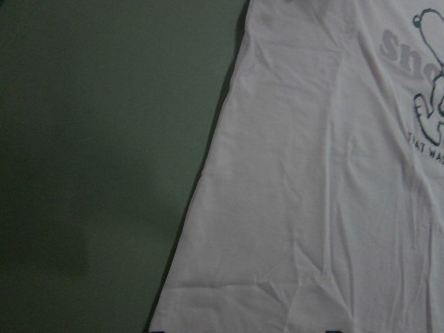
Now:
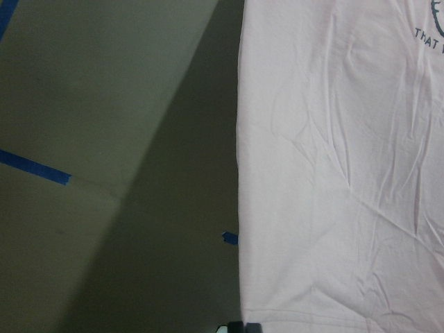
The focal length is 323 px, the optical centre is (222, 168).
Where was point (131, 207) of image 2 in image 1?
out of view
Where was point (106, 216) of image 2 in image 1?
out of view
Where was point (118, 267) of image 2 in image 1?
out of view
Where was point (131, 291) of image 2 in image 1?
out of view
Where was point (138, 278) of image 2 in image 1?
out of view
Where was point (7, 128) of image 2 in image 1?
out of view
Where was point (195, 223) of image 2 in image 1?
out of view
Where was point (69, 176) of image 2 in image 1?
out of view
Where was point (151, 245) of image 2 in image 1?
out of view
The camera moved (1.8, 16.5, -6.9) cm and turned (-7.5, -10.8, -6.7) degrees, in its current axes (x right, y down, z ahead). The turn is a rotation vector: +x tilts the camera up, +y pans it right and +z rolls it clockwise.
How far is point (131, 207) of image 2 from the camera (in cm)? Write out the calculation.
In image 1: out of view, so can't triangulate
Depth: about 29.3 cm
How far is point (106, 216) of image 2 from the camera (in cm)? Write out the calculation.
In image 1: out of view, so can't triangulate
Depth: about 28.8 cm
